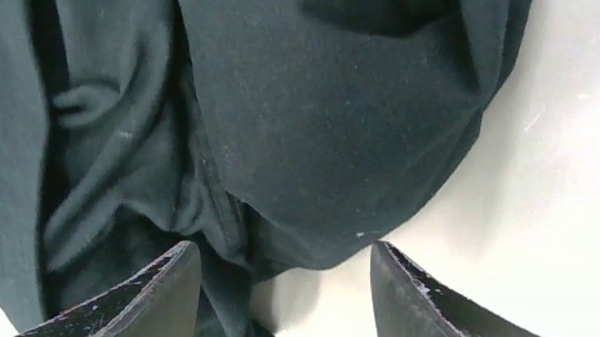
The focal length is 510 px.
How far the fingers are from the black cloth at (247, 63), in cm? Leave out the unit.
5.5
